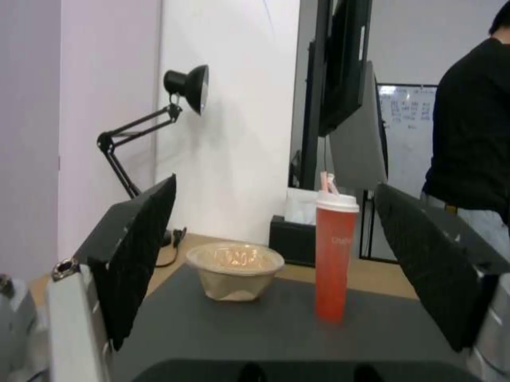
Not the length, the width: how wide is the white bowl in inches? Just the number.
6.3
